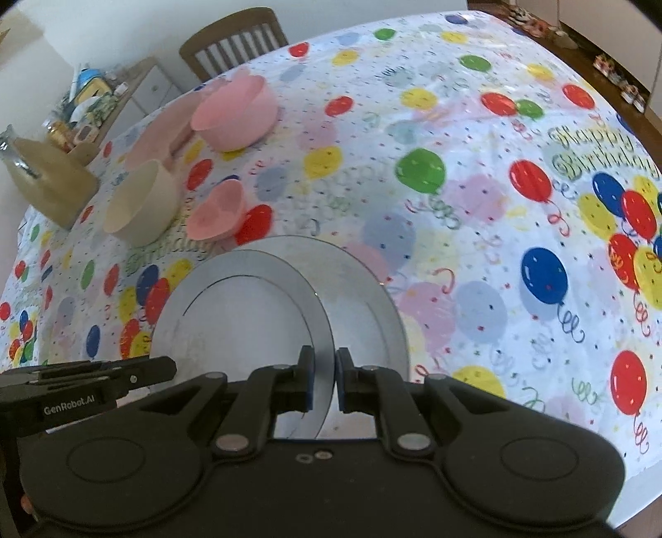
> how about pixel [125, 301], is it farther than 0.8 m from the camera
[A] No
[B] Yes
[A] No
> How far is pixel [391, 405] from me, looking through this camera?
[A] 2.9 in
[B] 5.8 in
[A] 2.9 in
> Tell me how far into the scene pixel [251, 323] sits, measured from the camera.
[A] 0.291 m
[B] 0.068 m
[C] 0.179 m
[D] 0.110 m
[C] 0.179 m
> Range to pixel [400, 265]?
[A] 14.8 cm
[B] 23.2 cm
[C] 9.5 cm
[B] 23.2 cm
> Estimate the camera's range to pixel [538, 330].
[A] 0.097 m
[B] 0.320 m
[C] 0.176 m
[C] 0.176 m
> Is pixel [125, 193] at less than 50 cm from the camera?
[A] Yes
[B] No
[A] Yes
